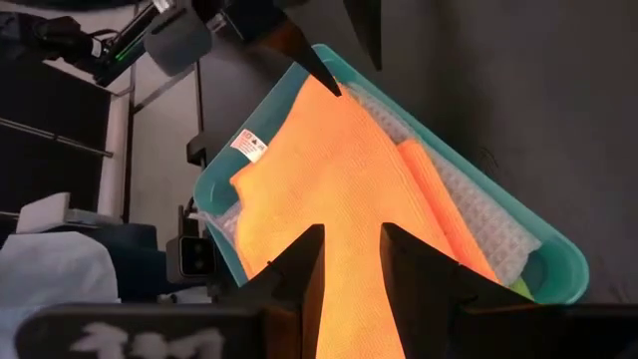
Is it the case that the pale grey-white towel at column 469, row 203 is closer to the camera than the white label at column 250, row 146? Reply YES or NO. YES
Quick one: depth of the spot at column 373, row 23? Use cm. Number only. 20.4
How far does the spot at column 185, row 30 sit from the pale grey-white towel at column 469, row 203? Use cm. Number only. 18.9
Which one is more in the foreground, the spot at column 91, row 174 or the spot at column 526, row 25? spot at column 526, row 25
